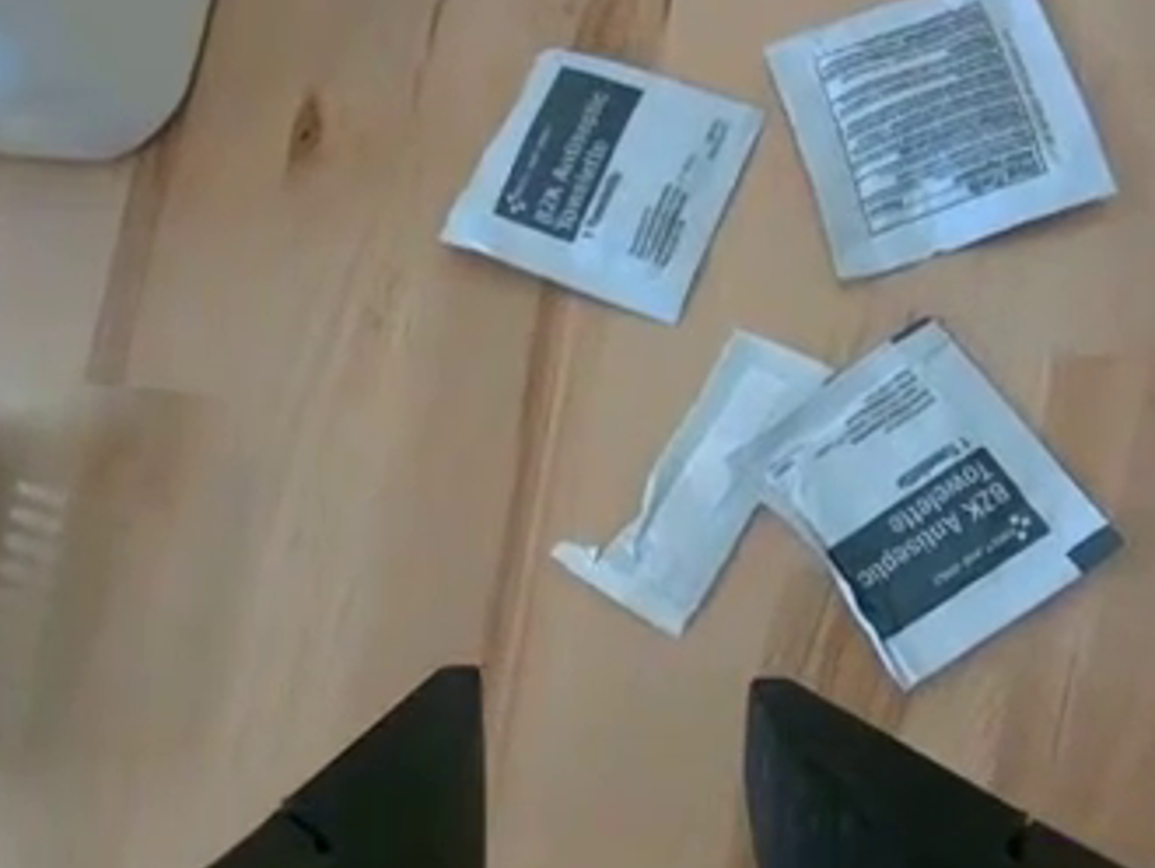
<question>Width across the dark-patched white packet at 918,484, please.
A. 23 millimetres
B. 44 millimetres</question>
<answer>B. 44 millimetres</answer>
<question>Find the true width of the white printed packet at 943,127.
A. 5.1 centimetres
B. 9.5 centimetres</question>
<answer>A. 5.1 centimetres</answer>
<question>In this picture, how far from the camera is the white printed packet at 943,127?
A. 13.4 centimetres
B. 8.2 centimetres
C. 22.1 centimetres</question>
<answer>C. 22.1 centimetres</answer>
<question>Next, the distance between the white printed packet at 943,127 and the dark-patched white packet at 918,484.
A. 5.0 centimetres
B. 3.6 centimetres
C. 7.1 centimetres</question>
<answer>C. 7.1 centimetres</answer>
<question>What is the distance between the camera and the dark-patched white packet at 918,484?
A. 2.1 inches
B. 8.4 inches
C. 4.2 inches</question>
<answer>B. 8.4 inches</answer>
